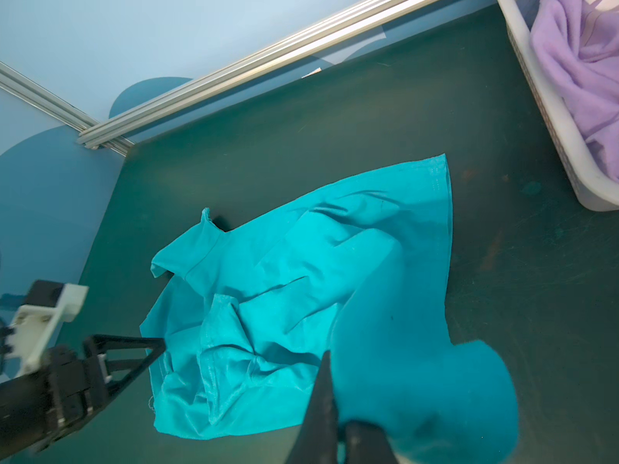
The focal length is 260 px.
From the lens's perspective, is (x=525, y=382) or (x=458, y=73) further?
(x=458, y=73)

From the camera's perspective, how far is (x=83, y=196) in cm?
70.1

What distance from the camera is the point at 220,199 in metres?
0.521

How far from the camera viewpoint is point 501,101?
1.068 feet

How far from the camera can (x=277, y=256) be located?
0.399 metres

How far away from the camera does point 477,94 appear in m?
0.345

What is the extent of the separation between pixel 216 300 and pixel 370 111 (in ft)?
1.225

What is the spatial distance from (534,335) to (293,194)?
353mm

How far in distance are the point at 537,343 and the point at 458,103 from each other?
0.299 meters

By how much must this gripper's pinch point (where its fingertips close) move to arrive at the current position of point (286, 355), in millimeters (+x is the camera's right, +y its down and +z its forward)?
(-36, 104, 255)

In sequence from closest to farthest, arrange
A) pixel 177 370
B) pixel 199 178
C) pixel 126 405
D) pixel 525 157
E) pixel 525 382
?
pixel 525 382 → pixel 525 157 → pixel 177 370 → pixel 126 405 → pixel 199 178

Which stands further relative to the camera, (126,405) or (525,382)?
(126,405)

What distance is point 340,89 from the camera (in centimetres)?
47.1

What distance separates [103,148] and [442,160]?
84.9cm

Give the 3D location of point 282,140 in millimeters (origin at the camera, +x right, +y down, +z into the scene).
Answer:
(-49, -166, 498)

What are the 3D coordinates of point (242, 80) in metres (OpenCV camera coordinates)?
(-0.130, -0.282, 0.514)

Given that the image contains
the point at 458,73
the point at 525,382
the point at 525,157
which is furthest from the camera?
the point at 458,73

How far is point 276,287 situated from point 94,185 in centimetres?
63.4

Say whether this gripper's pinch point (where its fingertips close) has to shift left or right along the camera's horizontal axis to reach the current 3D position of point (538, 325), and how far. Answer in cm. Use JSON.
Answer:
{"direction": "right", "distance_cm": 21.8}

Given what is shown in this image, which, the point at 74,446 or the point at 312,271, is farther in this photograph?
the point at 74,446

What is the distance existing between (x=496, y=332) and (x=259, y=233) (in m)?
0.342

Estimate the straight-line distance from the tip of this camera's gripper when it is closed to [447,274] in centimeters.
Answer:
24.6

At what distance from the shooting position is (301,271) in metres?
0.372

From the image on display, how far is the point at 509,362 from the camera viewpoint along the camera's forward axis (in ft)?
0.803

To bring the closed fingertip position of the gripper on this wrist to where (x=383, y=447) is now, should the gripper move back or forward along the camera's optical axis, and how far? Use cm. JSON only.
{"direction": "back", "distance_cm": 3.9}

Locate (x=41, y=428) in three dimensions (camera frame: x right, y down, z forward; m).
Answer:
(-0.226, 0.156, 0.253)

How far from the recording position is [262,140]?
1.715 ft
